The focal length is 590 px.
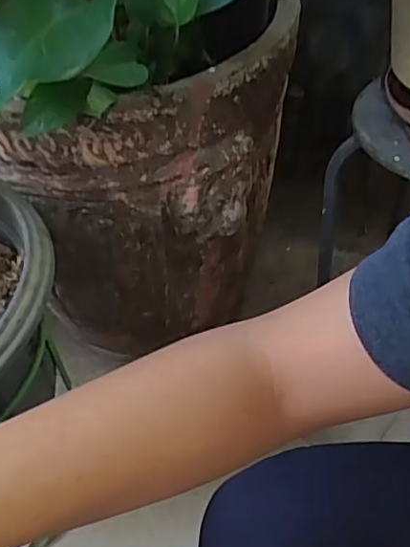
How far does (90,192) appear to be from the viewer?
73.8 cm

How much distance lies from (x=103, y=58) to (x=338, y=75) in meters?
0.865

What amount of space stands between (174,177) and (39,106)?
0.628 ft

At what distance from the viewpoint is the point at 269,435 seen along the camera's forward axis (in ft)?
1.164

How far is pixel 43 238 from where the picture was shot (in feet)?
1.977

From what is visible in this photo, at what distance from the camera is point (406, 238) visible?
31.8cm

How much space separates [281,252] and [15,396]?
0.744 meters

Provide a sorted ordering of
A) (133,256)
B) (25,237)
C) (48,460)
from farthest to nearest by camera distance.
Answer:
1. (133,256)
2. (25,237)
3. (48,460)

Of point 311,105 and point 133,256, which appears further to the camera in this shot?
point 311,105

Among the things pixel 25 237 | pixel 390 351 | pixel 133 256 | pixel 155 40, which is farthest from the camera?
pixel 133 256

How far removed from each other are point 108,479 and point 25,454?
4.2cm

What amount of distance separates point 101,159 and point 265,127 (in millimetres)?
234

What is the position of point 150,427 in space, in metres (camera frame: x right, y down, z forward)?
(-0.029, 0.083, 0.311)

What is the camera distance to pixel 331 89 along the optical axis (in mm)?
1329

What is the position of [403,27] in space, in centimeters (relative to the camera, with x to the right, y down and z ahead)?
(21.8, -26.4, 67.4)

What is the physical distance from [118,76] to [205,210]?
0.740 ft

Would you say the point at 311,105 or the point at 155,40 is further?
the point at 311,105

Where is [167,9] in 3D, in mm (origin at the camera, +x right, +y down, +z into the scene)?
(-32, -239, 587)

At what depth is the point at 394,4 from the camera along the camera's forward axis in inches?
27.39

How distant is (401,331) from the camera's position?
30.6cm

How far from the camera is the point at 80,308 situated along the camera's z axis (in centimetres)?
92.6

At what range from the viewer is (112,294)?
879 millimetres

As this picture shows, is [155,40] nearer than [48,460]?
No
